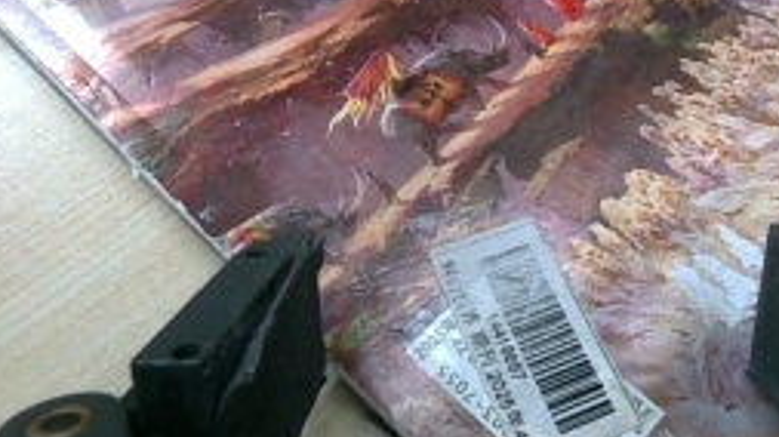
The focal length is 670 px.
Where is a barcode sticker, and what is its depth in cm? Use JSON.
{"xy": [555, 395], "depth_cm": 10.0}
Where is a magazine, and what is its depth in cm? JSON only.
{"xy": [528, 69], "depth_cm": 13.7}
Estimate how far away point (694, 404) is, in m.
0.099
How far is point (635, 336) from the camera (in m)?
0.105
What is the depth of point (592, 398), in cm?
10.0
